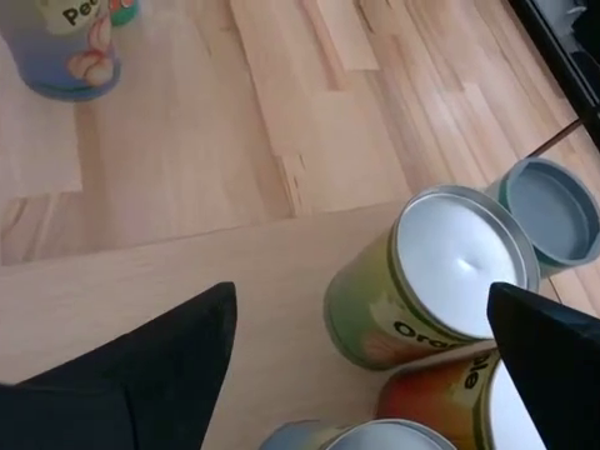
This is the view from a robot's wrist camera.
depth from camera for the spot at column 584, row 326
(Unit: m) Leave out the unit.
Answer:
0.072
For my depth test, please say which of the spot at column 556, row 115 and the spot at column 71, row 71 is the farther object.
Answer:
spot at column 556, row 115
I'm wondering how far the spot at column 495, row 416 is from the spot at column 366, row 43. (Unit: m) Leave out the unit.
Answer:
0.384
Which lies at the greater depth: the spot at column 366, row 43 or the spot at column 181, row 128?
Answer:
spot at column 366, row 43
